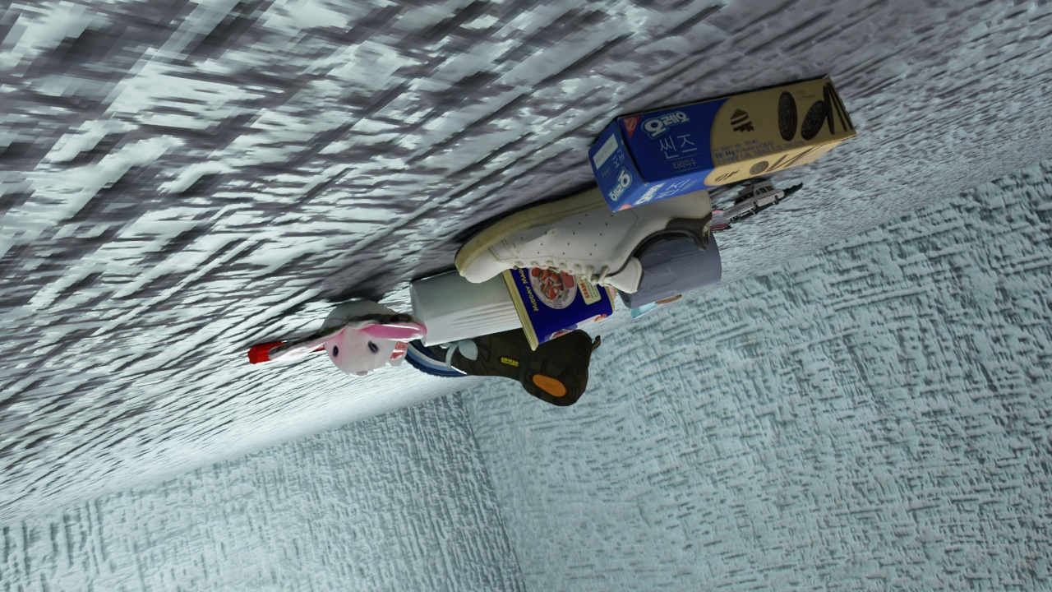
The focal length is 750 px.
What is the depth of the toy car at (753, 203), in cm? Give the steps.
Edge pixels: (722, 217), (783, 189)
Actual span across the view ≈ 8.3 cm
Apparent span = sqrt((783 - 722)^2 + (217 - 189)^2) = 67 px
Distance = focal length * actual span / apparent span = 750 * 8.3 / 67 = 92.9 cm
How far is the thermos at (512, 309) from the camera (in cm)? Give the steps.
Edge pixels: (412, 308), (614, 308)
Actual span across the view ≈ 22.8 cm
Apparent span = 614 - 412 = 202 px
Distance = focal length * actual span / apparent span = 750 * 22.8 / 202 = 84.7 cm
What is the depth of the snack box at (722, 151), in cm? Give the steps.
Edge pixels: (592, 168), (845, 107)
Actual span across the view ≈ 20.0 cm
Apparent span = sqrt((845 - 592)^2 + (168 - 107)^2) = 260 px
Distance = focal length * actual span / apparent span = 750 * 20.0 / 260 = 57.7 cm
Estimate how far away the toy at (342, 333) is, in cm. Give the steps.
Edge pixels: (268, 357), (425, 327)
Actual span across the view ≈ 17.2 cm
Apparent span = sqrt((425 - 268)^2 + (357 - 327)^2) = 160 px
Distance = focal length * actual span / apparent span = 750 * 17.2 / 160 = 80.6 cm
